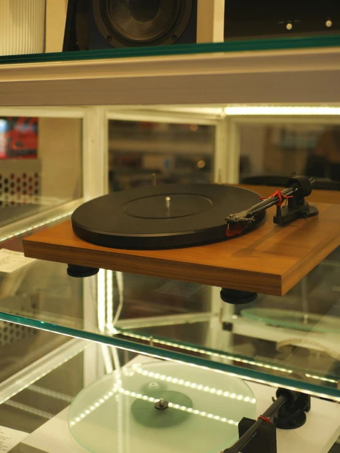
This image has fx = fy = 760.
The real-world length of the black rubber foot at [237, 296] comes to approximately 6 cm.
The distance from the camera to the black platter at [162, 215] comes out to 127 cm.
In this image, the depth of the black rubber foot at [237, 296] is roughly 117 cm.
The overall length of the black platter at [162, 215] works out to 31 cm.
